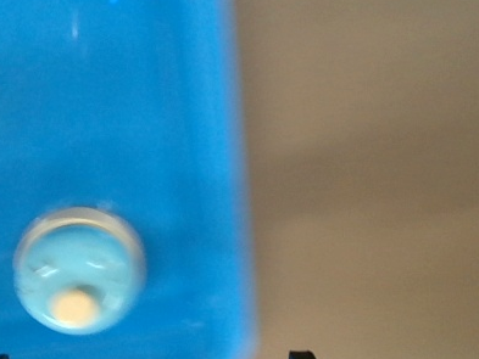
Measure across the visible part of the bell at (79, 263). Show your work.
Actual size ≈ 6.5 cm
Edge pixels: (79, 207), (79, 335)
Size in pixels = 335 - 207 = 128 px
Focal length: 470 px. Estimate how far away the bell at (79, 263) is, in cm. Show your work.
Distance from the camera = focal length * actual size / size in pixels = 470 * 6.5 / 128 = 23.9 cm
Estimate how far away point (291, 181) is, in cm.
26.0
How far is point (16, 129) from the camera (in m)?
0.23
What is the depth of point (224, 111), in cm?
20.5
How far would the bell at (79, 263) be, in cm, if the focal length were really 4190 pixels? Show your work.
Distance from the camera = focal length * actual size / size in pixels = 4190 * 6.5 / 128 = 212.8 cm
